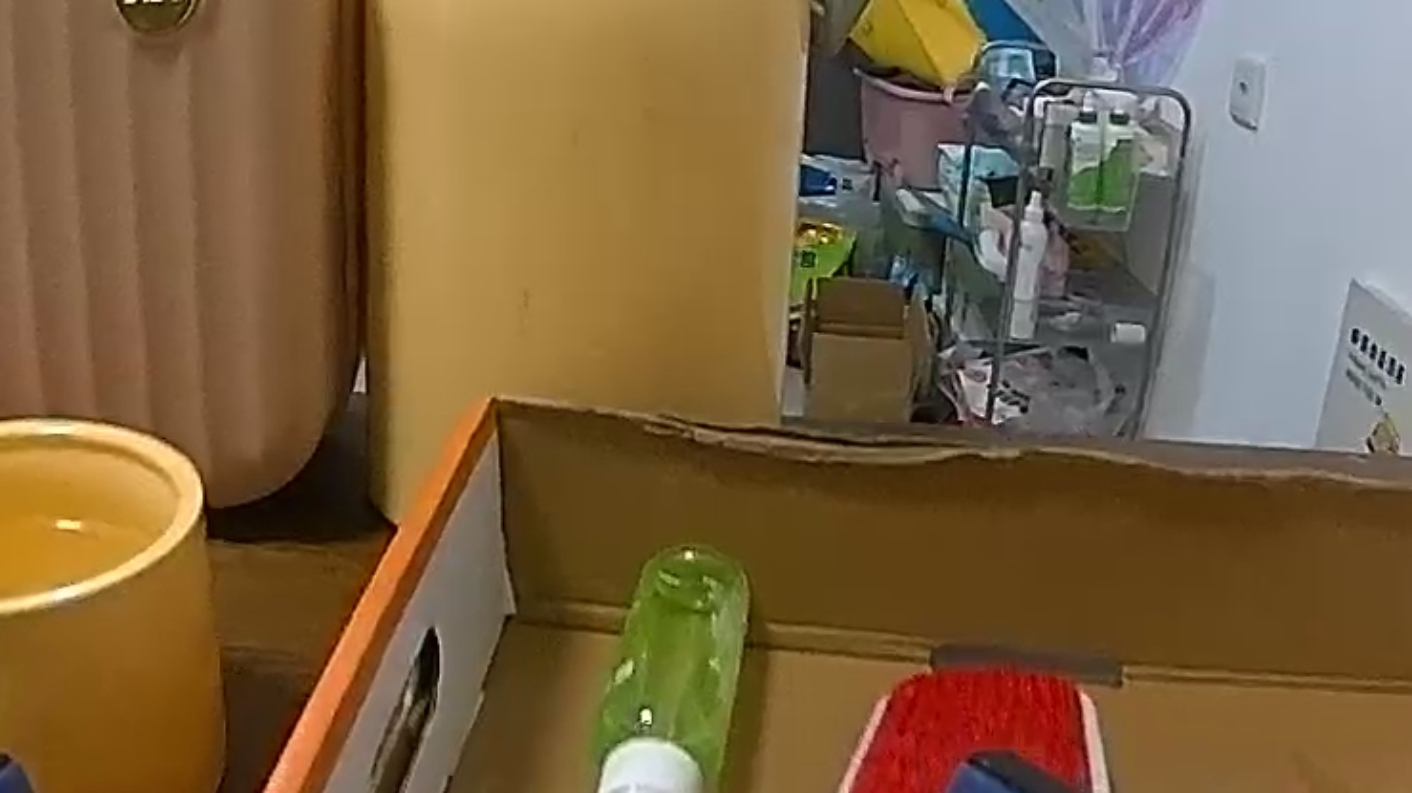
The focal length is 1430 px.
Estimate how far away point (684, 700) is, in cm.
33.0
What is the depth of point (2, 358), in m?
0.431
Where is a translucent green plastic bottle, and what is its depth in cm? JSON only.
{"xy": [663, 721], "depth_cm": 32.3}
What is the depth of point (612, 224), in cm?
40.8
